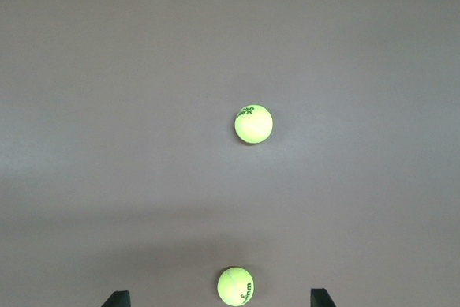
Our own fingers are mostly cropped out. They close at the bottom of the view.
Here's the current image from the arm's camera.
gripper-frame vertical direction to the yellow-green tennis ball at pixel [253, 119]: Up.
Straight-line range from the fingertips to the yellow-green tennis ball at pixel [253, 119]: 39.3 cm.
